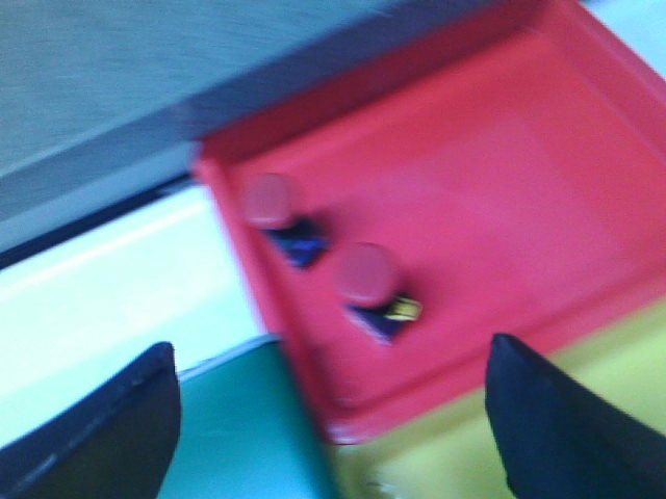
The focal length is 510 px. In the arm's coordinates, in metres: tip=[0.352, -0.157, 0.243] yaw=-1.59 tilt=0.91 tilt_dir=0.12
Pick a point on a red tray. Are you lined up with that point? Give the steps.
Red tray: pixel (505, 168)
Spot straight below the gripper: (410, 478)
Gap right in the image ≈ 0.090 m
Gap up in the image ≈ 0.204 m
Image right, in the arm's axes = (cos(yaw), sin(yaw)) = (cos(-1.59), sin(-1.59)) = (-0.019, -1.000)
Image up, in the arm's axes = (-sin(yaw), cos(yaw)) = (1.000, -0.019)
Move = gap right × image right + gap up × image up = 0.090 × (-0.019, -1.000) + 0.204 × (1.000, -0.019) = (0.202, -0.094) m
Target = tip + move = (0.352, -0.157) + (0.202, -0.094) = (0.554, -0.251) m
Length of the move = √(0.202² + (-0.094)²) = 0.223 m
Lined up (within 0.02 m)? 0.223 ≥ 0.02, so no
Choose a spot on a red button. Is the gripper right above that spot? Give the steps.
Red button: pixel (368, 270)
Spot straight below the gripper: (410, 478)
Gap right in the image ≈ -0.008 m
Gap up in the image ≈ 0.096 m
Image right, in the arm's axes = (cos(yaw), sin(yaw)) = (cos(-1.59), sin(-1.59)) = (-0.019, -1.000)
Image up, in the arm's axes = (-sin(yaw), cos(yaw)) = (1.000, -0.019)
Move = gap right × image right + gap up × image up = -0.008 × (-0.019, -1.000) + 0.096 × (1.000, -0.019) = (0.096, 0.006) m
Target = tip + move = (0.352, -0.157) + (0.096, 0.006) = (0.448, -0.151) m
Length of the move = √(0.096² + 0.006²) = 0.096 m
Lined up (within 0.02 m)? 0.096 ≥ 0.02, so no
